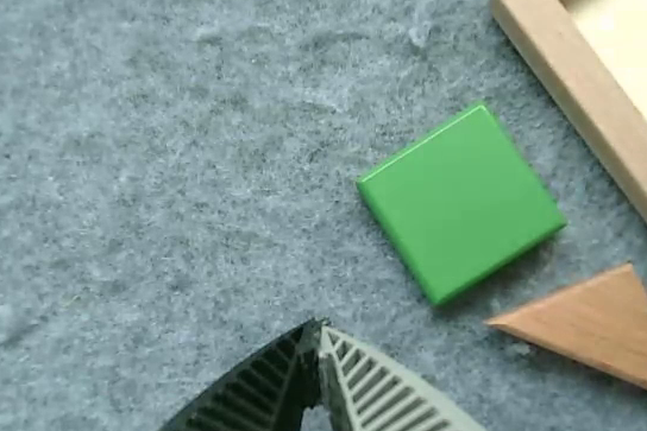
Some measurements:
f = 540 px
gripper aperture needed for the green square at pixel (459, 203)? Reply in plain English.
A grasp on the green square at pixel (459, 203) requires a jaw opening of about 3.5 centimetres.
